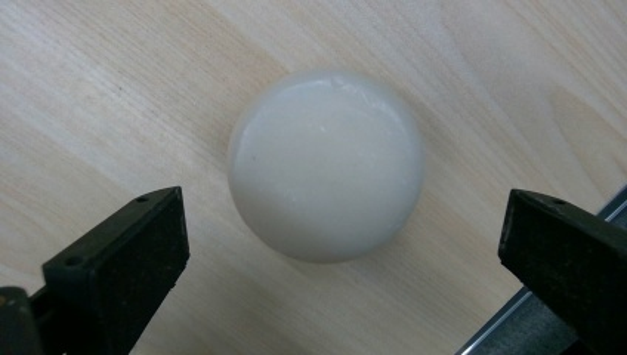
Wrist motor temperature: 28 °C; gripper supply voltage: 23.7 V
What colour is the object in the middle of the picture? It is white, or slightly off-white.
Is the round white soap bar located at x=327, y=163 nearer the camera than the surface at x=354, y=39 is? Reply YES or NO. YES.
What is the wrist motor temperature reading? The wrist motor temperature is 28 °C.
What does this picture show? A smooth, round, white object that looks like a bar of soap sits on a light wood-grain surface between two black gripper jaws, with a dark, metal-edged item in the lower right corner.
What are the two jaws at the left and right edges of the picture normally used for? They are normally used for gripping and holding objects.
